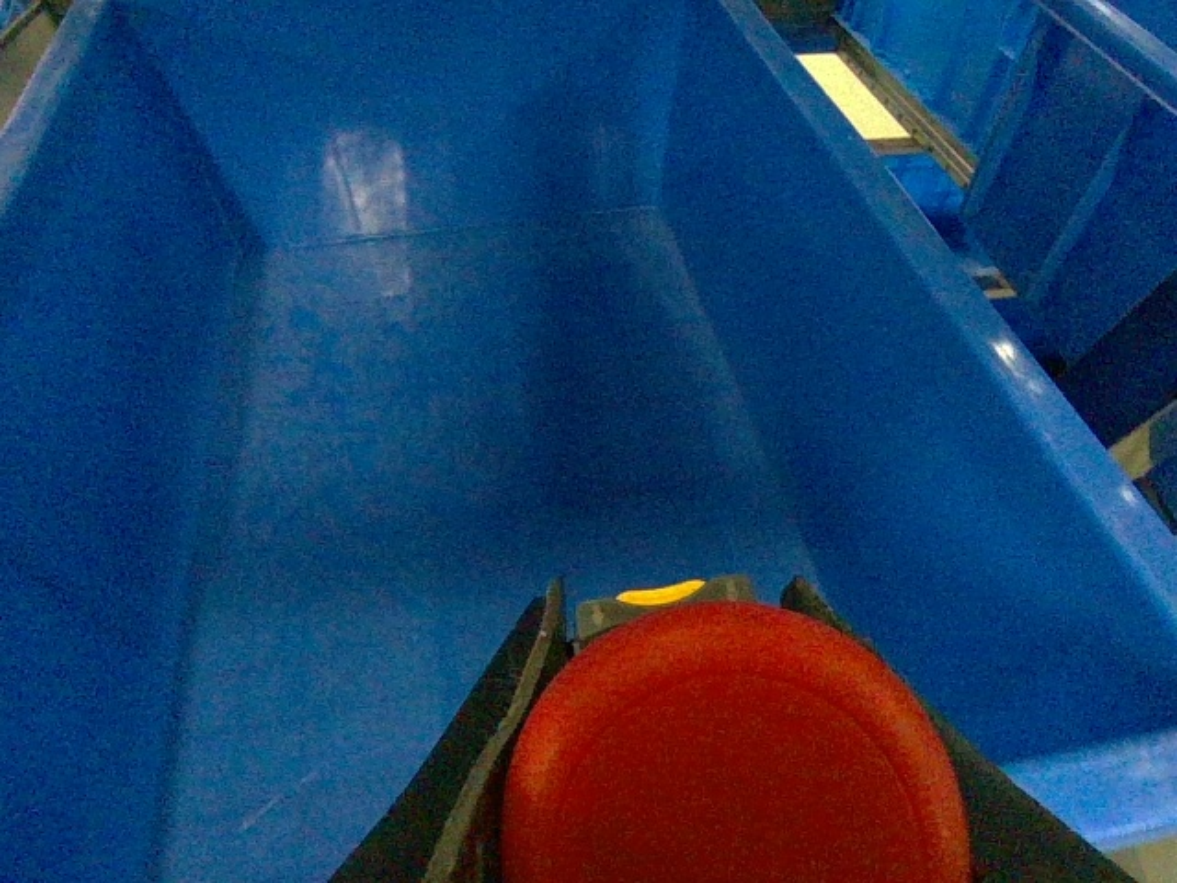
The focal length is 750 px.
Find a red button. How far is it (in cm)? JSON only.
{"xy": [736, 755], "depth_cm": 6.2}
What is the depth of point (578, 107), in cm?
49.3
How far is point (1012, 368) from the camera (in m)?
0.235
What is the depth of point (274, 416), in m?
0.439
